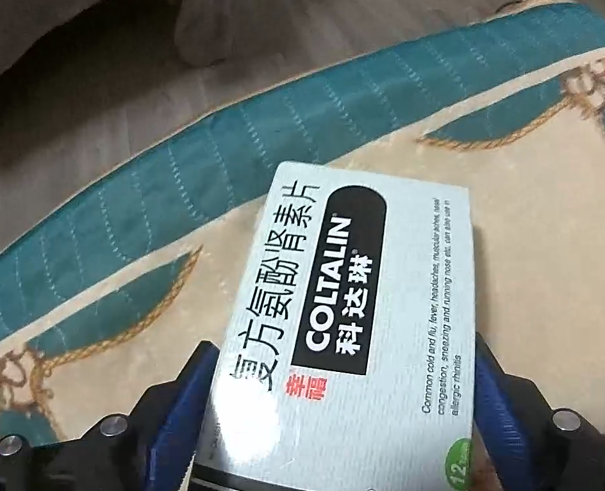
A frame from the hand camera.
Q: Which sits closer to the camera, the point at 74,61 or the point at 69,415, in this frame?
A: It's the point at 69,415.
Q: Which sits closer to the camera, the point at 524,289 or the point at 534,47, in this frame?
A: It's the point at 524,289.
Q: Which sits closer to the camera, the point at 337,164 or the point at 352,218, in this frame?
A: It's the point at 352,218.
